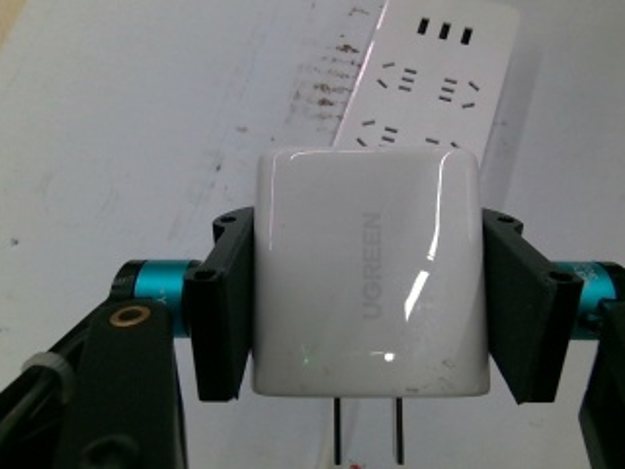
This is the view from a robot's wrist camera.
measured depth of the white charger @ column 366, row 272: 3.7 inches
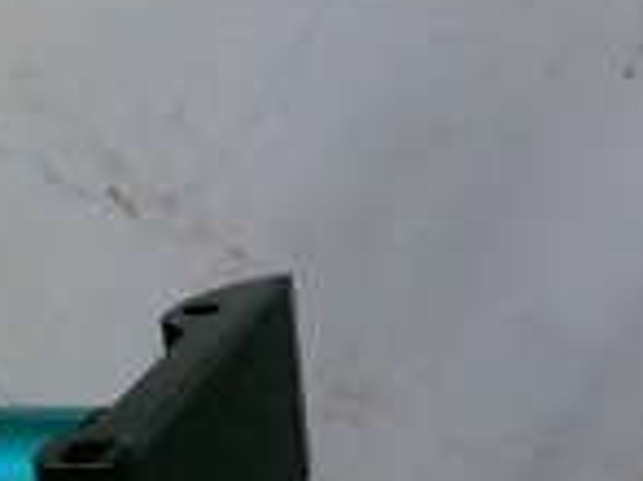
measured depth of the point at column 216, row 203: 9.8 inches
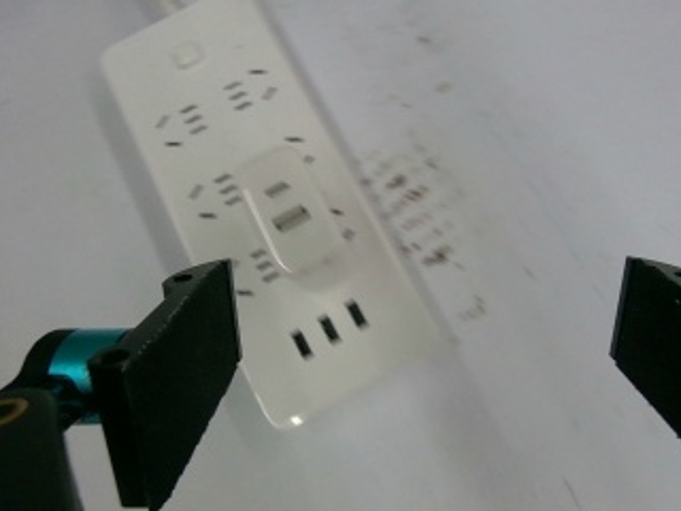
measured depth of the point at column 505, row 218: 9.3 inches
